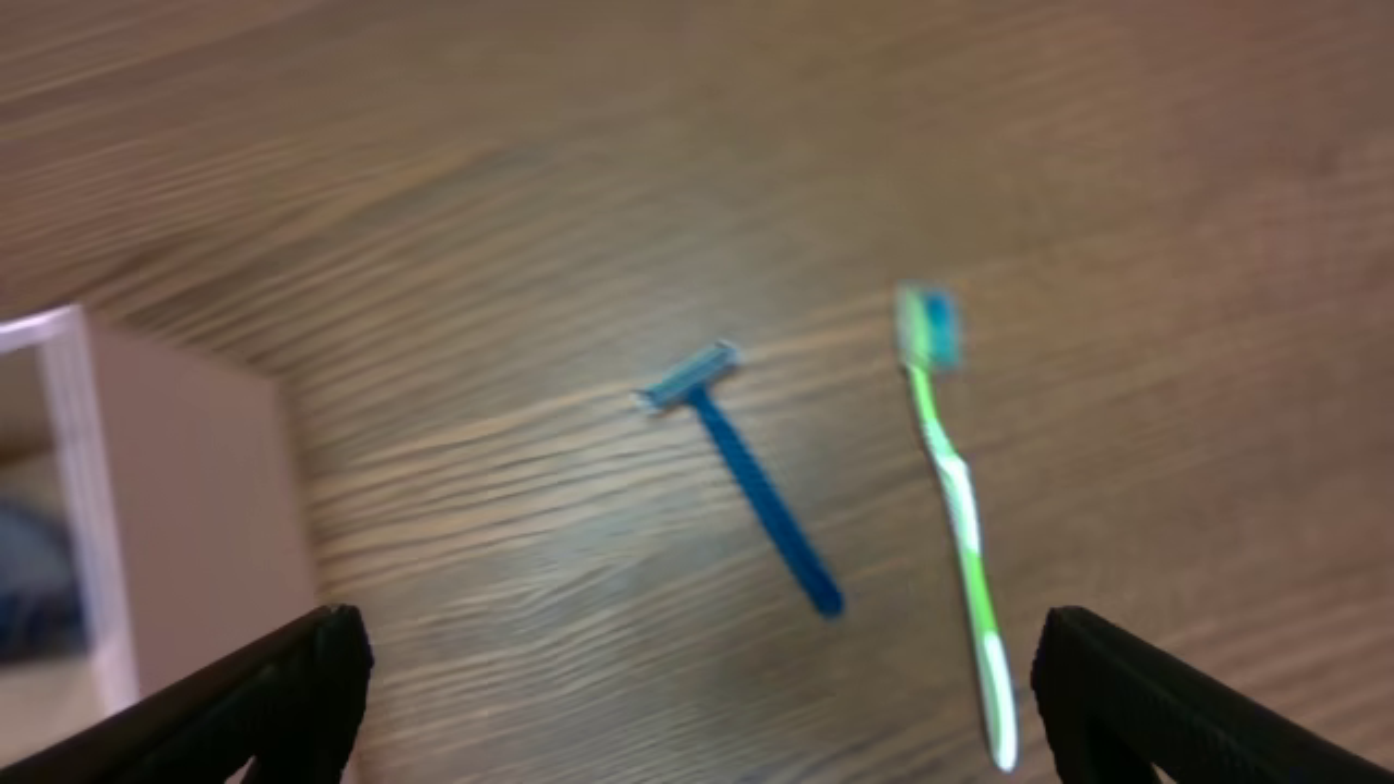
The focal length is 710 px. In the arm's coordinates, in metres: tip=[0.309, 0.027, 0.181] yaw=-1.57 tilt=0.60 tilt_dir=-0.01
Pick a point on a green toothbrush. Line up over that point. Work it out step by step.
Green toothbrush: at (926, 325)
Where the gripper would land: (689, 558)
Error right in the image ~ 0.097 m
Error up in the image ~ 0.095 m
Image right, in the arm's axes = (cos(yaw), sin(yaw)) = (cos(-1.57), sin(-1.57)) = (0.001, -1.000)
Image up, in the arm's axes = (-sin(yaw), cos(yaw)) = (1.000, 0.001)
Move = error right * image right + error up * image up = 0.097 * (0.001, -1.000) + 0.095 * (1.000, 0.001) = (0.095, -0.097) m
Goal = tip + move = (0.309, 0.027) + (0.095, -0.097) = (0.404, -0.070) m
Distance to move = sqrt(0.095**2 + (-0.097)**2) = 0.136 m
Lined up before the move (within 0.02 m)? 0.136 >= 0.02, so no
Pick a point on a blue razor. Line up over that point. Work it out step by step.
Blue razor: at (685, 384)
Where the gripper would land: (689, 558)
Error right in the image ~ -0.002 m
Error up in the image ~ 0.071 m
Image right, in the arm's axes = (cos(yaw), sin(yaw)) = (cos(-1.57), sin(-1.57)) = (0.001, -1.000)
Image up, in the arm's axes = (-sin(yaw), cos(yaw)) = (1.000, 0.001)
Move = error right * image right + error up * image up = -0.002 * (0.001, -1.000) + 0.071 * (1.000, 0.001) = (0.071, 0.002) m
Goal = tip + move = (0.309, 0.027) + (0.071, 0.002) = (0.380, 0.029) m
Distance to move = sqrt(0.071**2 + 0.002**2) = 0.071 m
Lined up before the move (within 0.02 m)? 0.071 >= 0.02, so no
